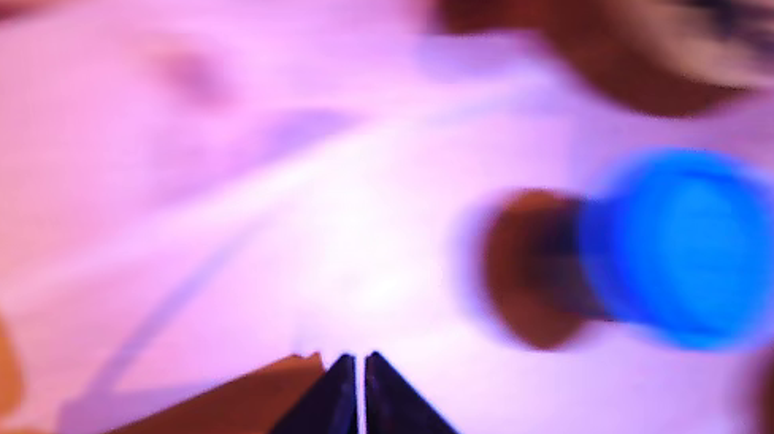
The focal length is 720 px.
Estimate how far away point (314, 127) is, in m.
0.16
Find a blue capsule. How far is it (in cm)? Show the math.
Pixel: (682, 246)
Edges: (628, 173), (750, 332)
Apparent size = sqrt((750 - 628)^2 + (332 - 173)^2) = 200 px
Real size: about 3.7 cm
Distance = focal length * real size / apparent size = 720 * 3.7 / 200 = 13.3 cm
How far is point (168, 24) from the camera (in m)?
0.16
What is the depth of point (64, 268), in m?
0.15
